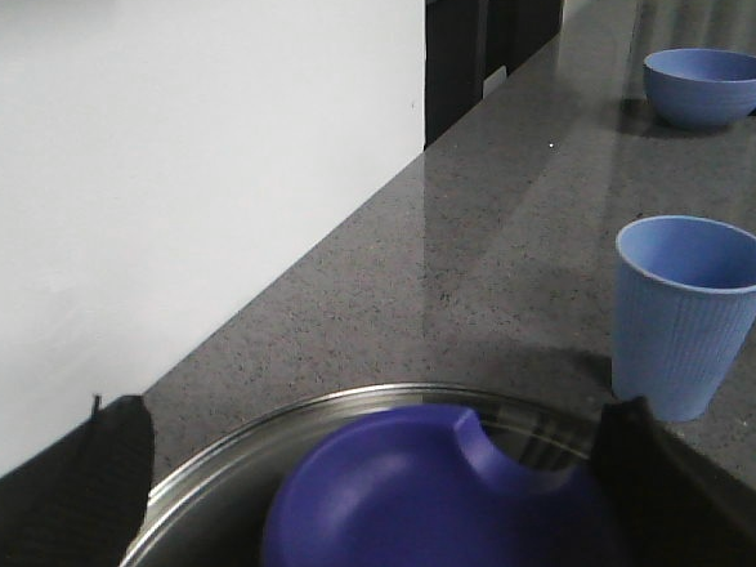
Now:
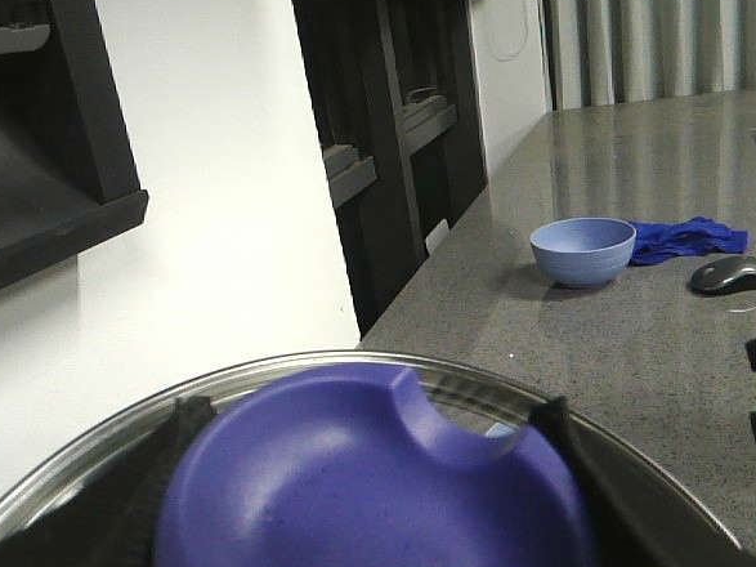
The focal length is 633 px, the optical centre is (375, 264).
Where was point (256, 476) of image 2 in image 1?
moved
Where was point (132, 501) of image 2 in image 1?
on the gripper
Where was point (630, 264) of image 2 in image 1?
[753, 113]
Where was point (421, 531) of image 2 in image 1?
moved
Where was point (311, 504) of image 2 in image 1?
moved
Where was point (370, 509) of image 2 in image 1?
moved
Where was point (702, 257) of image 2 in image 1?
out of view
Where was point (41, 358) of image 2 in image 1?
[66, 27]
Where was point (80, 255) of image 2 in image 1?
out of view
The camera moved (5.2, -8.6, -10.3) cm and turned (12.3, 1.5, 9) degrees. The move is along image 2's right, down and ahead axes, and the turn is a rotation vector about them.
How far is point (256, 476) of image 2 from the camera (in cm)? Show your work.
Same point in image 1: it moved, so can't triangulate
Estimated depth ≈ 9.1 cm
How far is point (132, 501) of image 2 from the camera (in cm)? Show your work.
Same point in image 1: it moves with the camera, so can't triangulate
Estimated depth ≈ 8.0 cm
